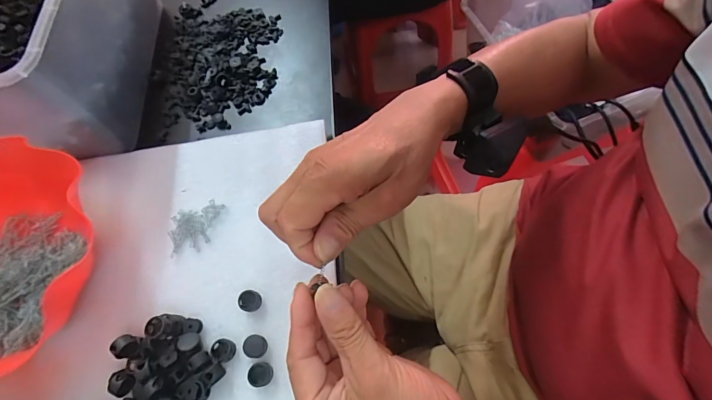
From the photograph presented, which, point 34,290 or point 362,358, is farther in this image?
point 34,290

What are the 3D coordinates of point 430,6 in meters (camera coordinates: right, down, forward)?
(0.184, -0.476, 0.915)

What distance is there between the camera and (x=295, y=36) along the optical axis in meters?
0.445

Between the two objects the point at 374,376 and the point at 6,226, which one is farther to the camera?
the point at 6,226

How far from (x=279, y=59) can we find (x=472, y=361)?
40.1 centimetres

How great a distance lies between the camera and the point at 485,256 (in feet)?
1.429

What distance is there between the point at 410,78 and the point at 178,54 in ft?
3.521

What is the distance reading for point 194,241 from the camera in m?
0.337

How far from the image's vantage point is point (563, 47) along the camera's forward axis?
331mm

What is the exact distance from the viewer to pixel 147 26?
17.99 inches

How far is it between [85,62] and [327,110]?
9.01 inches

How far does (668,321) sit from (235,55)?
46.9cm

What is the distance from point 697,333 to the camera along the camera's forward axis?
0.759 ft

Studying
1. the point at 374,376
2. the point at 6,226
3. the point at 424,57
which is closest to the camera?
the point at 374,376

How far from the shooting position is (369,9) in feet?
2.965

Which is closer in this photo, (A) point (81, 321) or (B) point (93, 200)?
(A) point (81, 321)

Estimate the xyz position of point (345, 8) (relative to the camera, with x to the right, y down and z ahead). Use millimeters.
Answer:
(-25, -457, 889)

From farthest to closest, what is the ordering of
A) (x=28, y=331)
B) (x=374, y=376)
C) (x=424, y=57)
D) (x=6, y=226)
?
(x=424, y=57)
(x=6, y=226)
(x=28, y=331)
(x=374, y=376)

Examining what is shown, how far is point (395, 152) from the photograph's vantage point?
0.756ft

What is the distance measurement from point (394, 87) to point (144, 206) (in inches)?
46.51

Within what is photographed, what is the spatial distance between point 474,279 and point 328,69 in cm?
29.4

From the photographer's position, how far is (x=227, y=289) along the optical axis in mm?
318

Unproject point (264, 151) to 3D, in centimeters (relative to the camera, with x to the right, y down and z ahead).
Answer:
(-9.1, -4.8, 36.9)
